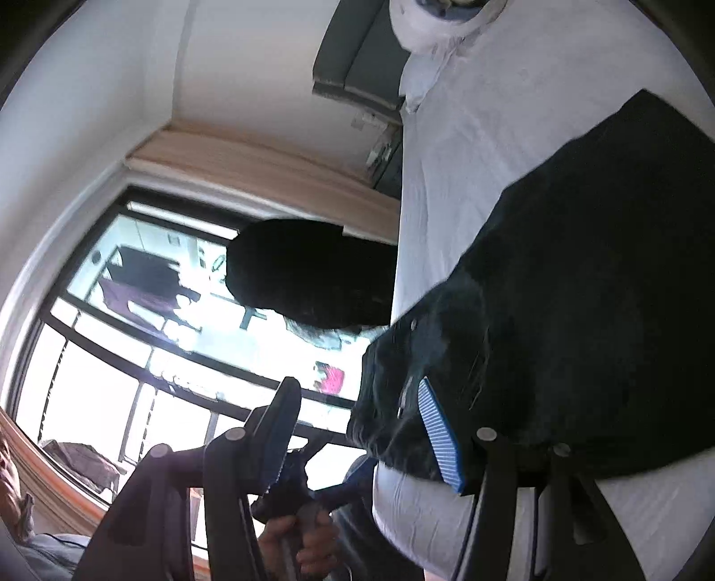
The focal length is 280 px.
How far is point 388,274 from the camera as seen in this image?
4.035 feet

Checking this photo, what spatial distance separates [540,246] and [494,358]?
95 millimetres

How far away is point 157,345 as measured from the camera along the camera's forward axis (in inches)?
44.08

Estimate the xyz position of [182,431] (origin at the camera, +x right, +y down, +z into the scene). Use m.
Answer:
(-1.578, 1.098, 1.957)

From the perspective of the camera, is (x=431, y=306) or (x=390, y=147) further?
(x=390, y=147)

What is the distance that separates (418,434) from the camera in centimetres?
24.8

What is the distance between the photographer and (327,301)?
1132 mm

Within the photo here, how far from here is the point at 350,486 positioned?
0.334m

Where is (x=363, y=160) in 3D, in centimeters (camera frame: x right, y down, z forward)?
(4.8, -119.1, 198.4)

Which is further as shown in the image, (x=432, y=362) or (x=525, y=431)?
(x=432, y=362)

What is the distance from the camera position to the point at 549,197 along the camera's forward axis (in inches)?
6.55

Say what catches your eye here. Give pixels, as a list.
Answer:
- large window (134, 335)

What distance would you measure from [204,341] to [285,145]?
1849mm

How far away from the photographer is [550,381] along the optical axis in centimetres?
13.8

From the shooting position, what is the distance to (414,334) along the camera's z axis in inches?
14.09

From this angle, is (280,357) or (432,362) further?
(280,357)

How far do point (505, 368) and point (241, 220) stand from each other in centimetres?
196.3

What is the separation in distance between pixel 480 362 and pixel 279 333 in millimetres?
2627
